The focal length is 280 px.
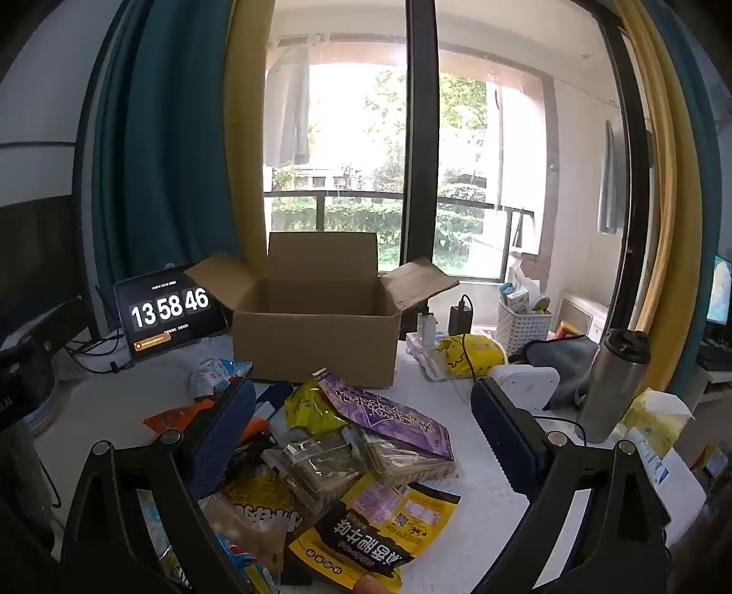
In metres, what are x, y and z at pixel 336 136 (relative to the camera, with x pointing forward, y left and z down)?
(1.259, 0.133, -0.821)

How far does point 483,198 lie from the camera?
6.620 ft

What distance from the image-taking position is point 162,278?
0.513 metres

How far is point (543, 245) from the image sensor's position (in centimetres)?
192.3

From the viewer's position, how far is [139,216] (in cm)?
49.5

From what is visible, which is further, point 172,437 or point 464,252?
point 464,252

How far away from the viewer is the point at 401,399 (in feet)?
1.419

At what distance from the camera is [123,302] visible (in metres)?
0.439

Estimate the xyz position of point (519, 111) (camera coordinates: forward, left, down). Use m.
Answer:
(1.666, -1.284, -1.533)

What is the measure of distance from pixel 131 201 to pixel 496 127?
94.34 inches

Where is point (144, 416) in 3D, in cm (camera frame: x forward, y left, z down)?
(31.2, 33.8, 18.2)

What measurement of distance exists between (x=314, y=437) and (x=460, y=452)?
0.190 m

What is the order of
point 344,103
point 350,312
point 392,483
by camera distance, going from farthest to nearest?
point 344,103 → point 350,312 → point 392,483

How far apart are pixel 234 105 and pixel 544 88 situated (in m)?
2.444

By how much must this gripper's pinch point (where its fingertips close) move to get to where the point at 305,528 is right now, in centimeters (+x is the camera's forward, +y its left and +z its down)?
(7.0, 5.5, 18.4)

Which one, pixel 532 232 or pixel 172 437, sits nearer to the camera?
pixel 172 437

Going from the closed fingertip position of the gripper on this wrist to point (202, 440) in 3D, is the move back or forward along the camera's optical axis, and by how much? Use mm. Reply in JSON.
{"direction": "back", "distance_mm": 63}

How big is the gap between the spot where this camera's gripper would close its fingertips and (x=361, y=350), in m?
0.286

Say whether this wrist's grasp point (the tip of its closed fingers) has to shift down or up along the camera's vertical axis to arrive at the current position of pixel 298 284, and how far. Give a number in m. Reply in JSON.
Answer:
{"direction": "up", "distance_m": 0.068}

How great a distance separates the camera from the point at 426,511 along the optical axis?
0.226 m

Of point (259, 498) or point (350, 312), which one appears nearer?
point (259, 498)

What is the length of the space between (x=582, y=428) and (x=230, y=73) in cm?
89.1

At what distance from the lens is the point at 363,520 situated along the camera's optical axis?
0.689 ft

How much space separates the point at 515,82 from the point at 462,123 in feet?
2.213

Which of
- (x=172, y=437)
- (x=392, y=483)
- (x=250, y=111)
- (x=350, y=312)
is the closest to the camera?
(x=172, y=437)

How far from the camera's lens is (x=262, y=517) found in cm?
20.0

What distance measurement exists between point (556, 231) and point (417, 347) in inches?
81.40
